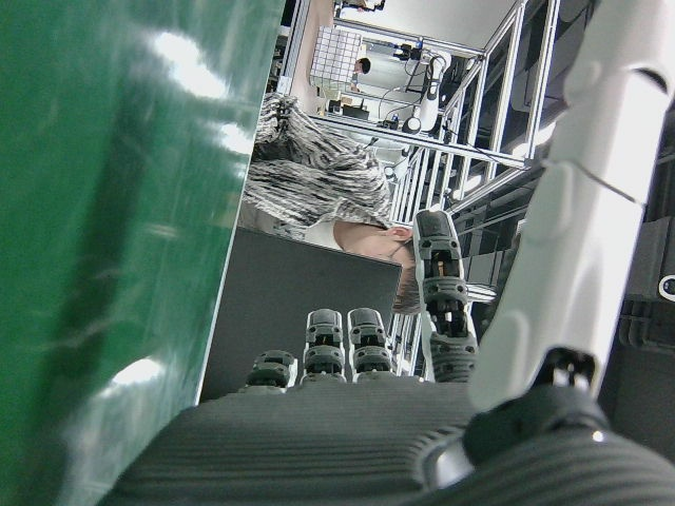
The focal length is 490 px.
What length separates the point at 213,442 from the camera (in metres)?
0.102

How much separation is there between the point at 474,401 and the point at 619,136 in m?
0.077

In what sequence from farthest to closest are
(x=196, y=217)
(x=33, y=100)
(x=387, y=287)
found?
(x=387, y=287) > (x=196, y=217) > (x=33, y=100)

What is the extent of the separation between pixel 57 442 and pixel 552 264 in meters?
0.132

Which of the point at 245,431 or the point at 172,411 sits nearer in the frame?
the point at 245,431

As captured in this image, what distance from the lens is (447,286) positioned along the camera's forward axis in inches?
8.49

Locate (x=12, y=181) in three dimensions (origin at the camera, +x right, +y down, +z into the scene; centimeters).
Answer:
(-7.6, -1.7, 11.3)

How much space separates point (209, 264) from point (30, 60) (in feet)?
0.377

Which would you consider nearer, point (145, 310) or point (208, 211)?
point (145, 310)

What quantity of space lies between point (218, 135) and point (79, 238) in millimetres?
87

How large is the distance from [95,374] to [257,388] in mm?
77

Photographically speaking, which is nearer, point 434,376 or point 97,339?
point 97,339

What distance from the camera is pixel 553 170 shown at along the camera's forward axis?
0.127 metres

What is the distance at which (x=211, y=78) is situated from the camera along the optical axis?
17.0 cm

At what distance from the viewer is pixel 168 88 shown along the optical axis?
13.6 centimetres

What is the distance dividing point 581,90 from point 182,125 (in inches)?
4.52

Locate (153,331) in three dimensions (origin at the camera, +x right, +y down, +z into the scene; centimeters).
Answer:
(-6.2, 2.5, 16.4)

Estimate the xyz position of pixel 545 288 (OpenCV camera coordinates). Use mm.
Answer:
(52, 8, 123)

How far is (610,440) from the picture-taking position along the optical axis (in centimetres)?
12.6

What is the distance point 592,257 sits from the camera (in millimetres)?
123

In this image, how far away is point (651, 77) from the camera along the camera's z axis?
0.413 ft

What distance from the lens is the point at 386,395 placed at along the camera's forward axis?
0.151m

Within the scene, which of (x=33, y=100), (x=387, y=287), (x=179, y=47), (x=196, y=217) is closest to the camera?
(x=33, y=100)
